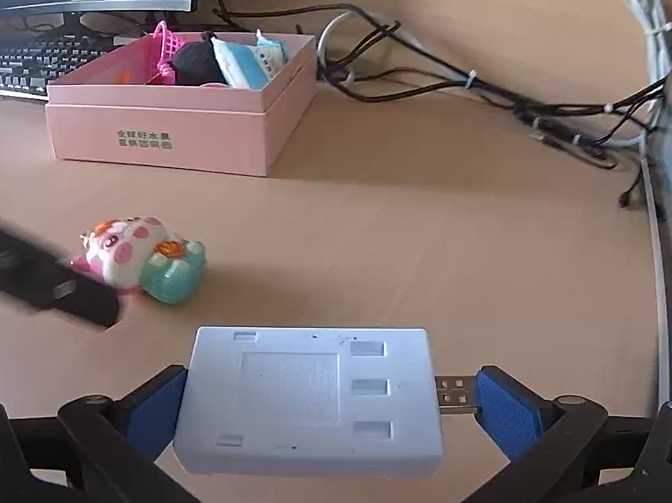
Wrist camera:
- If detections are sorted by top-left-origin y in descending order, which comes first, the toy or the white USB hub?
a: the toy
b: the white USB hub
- b: the white USB hub
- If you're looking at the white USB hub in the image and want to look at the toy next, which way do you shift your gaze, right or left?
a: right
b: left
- b: left
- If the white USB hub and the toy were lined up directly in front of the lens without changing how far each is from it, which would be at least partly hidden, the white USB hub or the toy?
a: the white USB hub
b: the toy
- b: the toy
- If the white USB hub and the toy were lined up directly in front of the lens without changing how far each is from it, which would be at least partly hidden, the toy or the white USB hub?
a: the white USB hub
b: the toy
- b: the toy
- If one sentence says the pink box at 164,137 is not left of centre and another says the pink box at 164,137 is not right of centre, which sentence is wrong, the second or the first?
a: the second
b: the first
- b: the first
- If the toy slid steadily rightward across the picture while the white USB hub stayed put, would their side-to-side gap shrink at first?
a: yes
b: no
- a: yes
